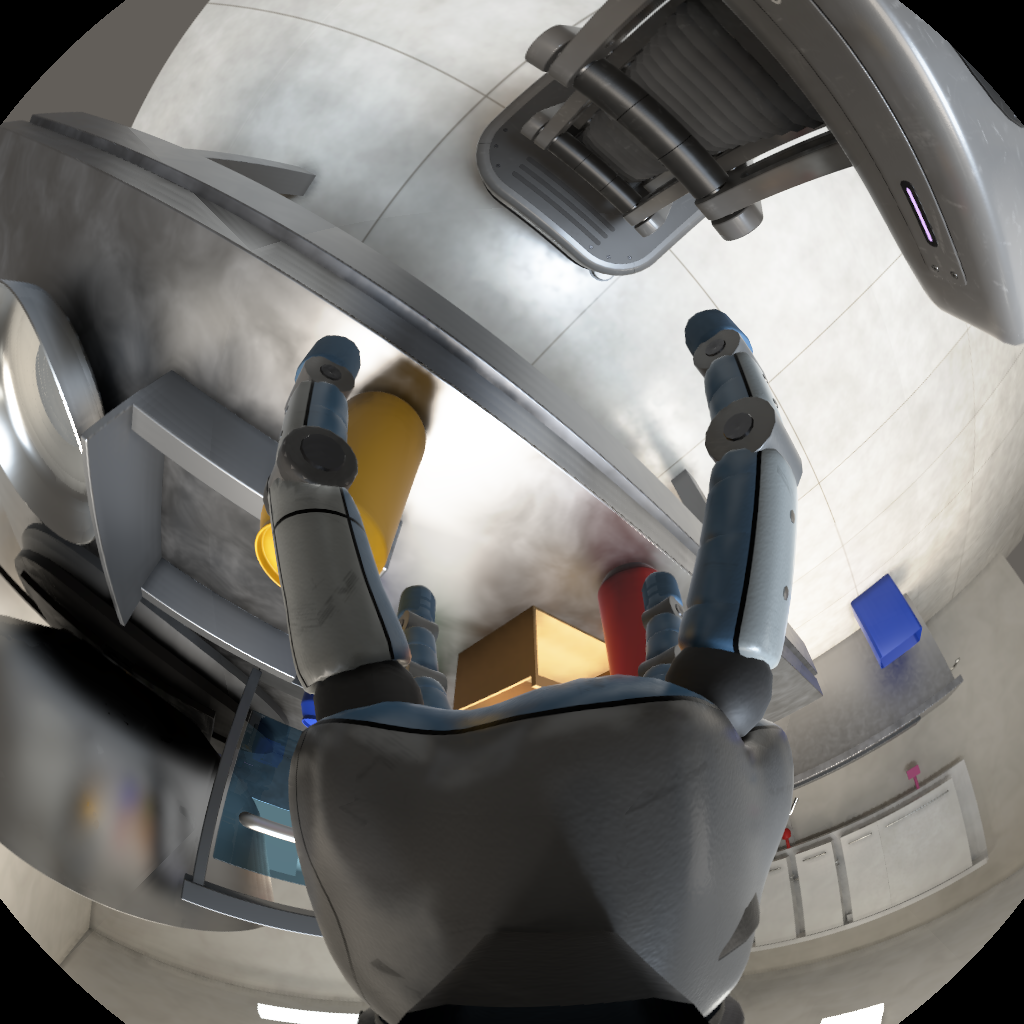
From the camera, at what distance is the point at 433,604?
15.6cm

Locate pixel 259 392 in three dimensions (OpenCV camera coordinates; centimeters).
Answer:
(-16.8, -7.9, 21.1)

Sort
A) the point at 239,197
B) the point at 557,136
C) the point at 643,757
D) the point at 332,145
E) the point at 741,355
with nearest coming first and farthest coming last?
the point at 643,757, the point at 741,355, the point at 239,197, the point at 557,136, the point at 332,145

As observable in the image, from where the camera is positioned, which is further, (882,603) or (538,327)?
(882,603)

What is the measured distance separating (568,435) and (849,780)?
490.7cm

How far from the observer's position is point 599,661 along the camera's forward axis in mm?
406

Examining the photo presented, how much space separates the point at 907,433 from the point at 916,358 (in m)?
0.382

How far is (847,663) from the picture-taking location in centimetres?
209.6

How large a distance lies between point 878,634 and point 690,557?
2604 millimetres

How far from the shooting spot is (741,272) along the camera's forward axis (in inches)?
32.59

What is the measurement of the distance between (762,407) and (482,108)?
3.681 ft

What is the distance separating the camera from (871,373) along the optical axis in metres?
0.954

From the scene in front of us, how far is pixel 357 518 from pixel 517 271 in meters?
1.038

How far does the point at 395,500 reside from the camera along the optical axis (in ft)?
0.544

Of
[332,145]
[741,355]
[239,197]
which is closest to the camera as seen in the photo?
[741,355]

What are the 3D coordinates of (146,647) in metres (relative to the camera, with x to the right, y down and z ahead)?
(-0.517, 0.191, 0.348)

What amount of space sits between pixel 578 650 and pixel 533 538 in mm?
170

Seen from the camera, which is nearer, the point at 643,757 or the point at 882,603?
the point at 643,757

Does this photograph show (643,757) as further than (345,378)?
No

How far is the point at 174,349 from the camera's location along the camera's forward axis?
0.598 feet

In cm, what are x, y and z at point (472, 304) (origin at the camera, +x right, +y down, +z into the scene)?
(-10.7, -56.1, 94.0)

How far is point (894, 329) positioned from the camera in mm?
823

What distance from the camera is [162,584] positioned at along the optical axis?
12.00 inches
